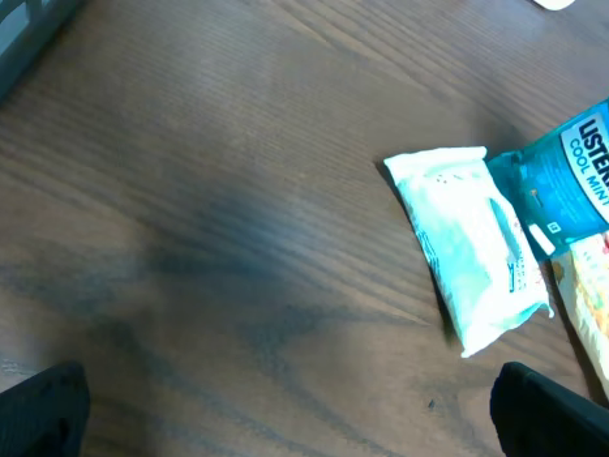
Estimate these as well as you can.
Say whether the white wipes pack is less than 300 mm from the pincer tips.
Yes.
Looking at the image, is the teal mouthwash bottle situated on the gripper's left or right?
Right.
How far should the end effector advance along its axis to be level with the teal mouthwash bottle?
146 mm.
